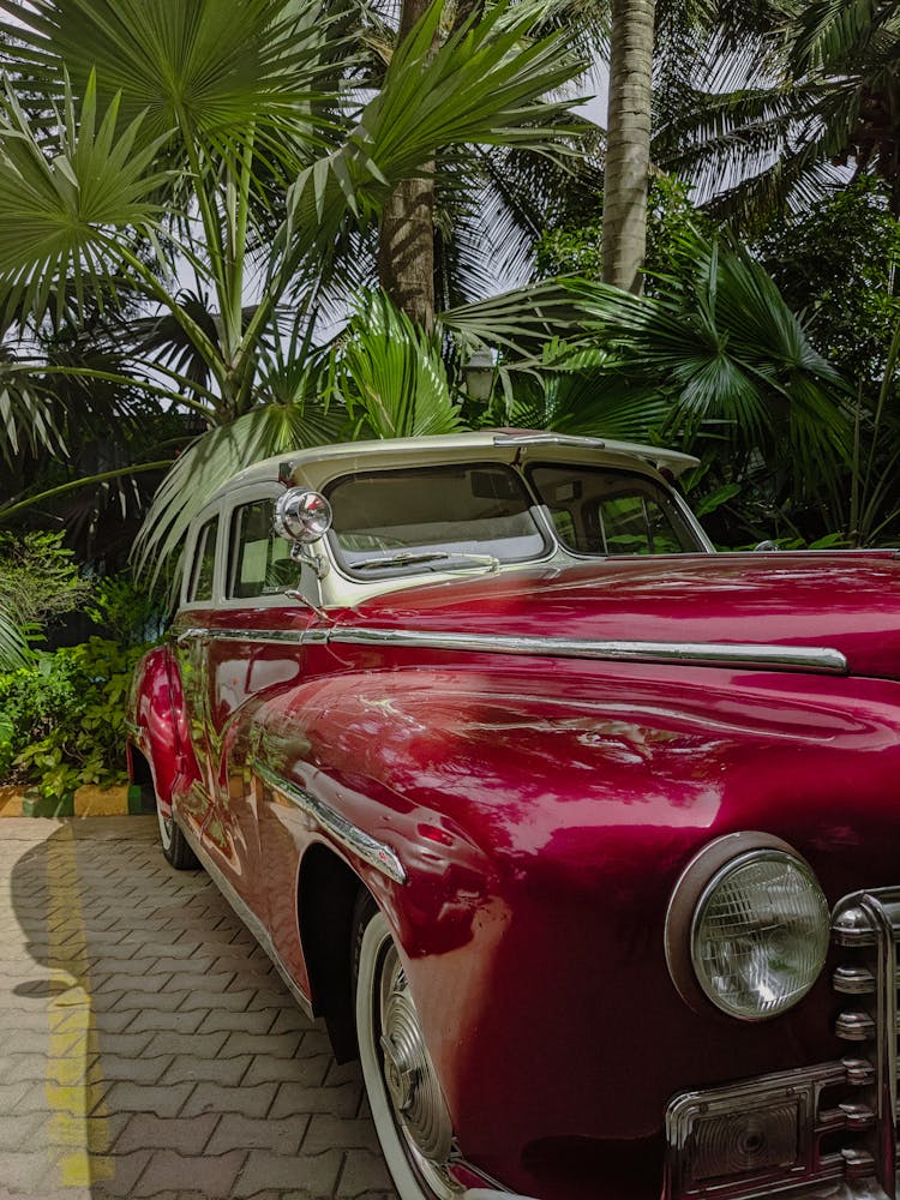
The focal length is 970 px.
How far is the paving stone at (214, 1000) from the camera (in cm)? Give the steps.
Edge pixels: (182, 1001), (253, 1002)
Real span: about 21.6 cm
Span in pixels = sqrt((253 - 182)^2 + (1002 - 1001)^2) = 71 px
Distance = focal length * real span / span in pixels = 970 * 21.6 / 71 = 295.1 cm
